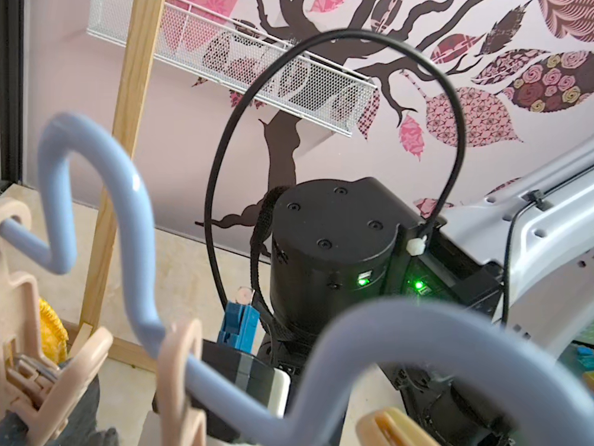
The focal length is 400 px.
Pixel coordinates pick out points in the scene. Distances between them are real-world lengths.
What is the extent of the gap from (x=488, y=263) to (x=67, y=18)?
0.67 meters

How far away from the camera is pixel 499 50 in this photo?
0.69 metres

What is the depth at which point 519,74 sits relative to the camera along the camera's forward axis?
2.349ft

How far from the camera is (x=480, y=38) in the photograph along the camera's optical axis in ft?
2.23

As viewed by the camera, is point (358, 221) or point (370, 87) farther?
point (370, 87)

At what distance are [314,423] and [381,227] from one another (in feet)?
0.48

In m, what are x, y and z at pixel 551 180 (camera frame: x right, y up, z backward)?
(0.160, 0.026, -0.312)

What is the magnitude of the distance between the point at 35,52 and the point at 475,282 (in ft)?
2.36

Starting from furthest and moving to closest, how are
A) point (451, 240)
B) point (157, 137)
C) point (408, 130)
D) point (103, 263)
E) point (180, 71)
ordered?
point (408, 130), point (157, 137), point (180, 71), point (103, 263), point (451, 240)

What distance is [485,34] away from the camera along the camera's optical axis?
2.220 ft

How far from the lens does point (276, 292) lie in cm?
22.0

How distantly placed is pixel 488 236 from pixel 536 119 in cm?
55.7

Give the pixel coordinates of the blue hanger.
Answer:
[83,120]

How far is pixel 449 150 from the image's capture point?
77.1 centimetres

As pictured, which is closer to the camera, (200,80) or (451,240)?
(451,240)

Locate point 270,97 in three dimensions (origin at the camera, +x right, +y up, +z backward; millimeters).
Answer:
(-51, 198, -678)

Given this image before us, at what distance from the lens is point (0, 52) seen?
572 mm

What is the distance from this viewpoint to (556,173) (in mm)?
316
